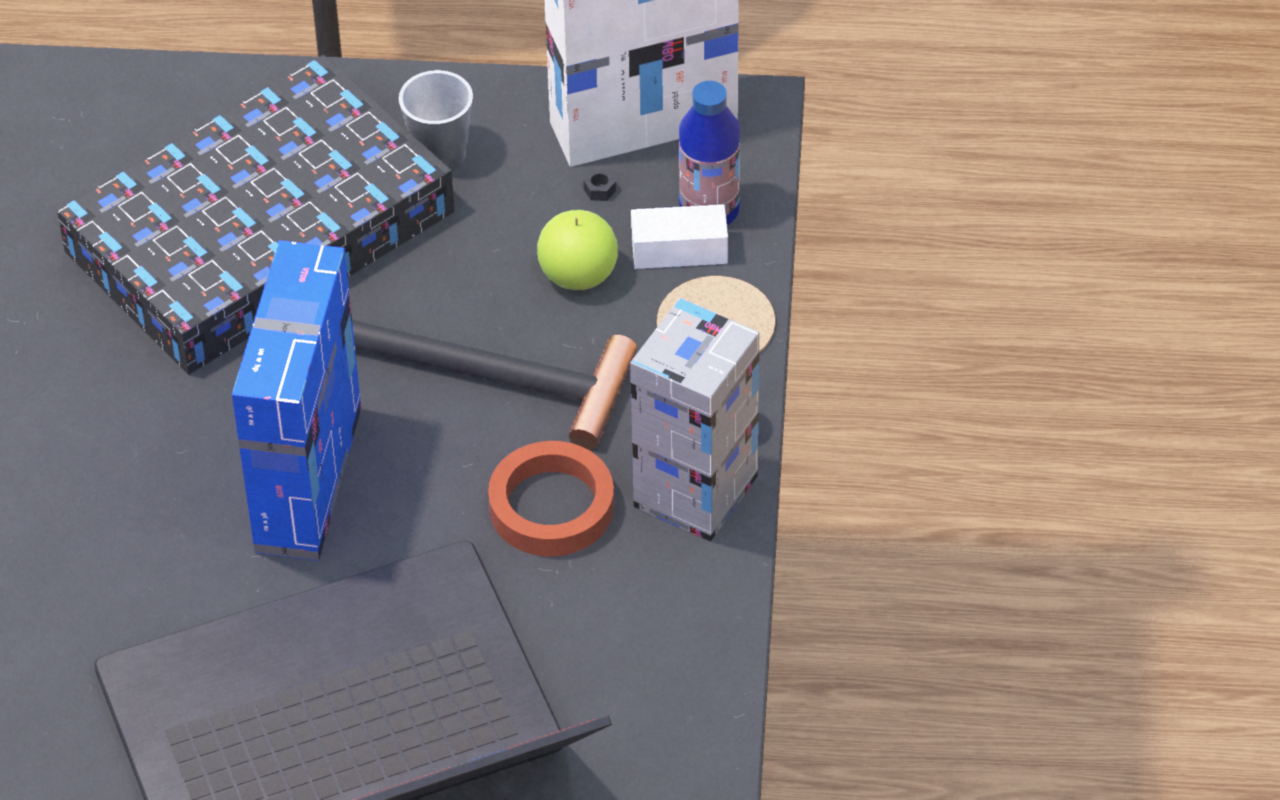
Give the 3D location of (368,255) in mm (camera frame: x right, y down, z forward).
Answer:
(-241, -128, 3569)

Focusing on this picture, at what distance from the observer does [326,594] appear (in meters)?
3.331

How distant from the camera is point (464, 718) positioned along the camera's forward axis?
3.248m

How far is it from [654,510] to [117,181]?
1.921ft

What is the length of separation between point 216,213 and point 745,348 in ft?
1.815

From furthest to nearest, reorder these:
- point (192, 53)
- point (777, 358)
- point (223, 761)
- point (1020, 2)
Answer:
point (1020, 2), point (192, 53), point (777, 358), point (223, 761)

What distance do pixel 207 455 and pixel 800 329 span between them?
4.231 feet

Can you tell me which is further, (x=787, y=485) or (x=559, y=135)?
(x=787, y=485)

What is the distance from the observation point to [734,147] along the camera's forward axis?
3533 millimetres

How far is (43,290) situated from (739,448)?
66.4 centimetres

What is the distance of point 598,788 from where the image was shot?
321.8cm

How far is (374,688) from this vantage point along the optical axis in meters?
3.269

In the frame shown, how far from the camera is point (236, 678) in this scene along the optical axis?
3.277 metres

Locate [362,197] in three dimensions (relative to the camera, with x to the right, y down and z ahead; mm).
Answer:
(-245, -179, 3554)

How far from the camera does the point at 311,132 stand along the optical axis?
141.95 inches

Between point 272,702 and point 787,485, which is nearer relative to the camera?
point 272,702

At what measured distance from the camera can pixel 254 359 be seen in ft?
10.618
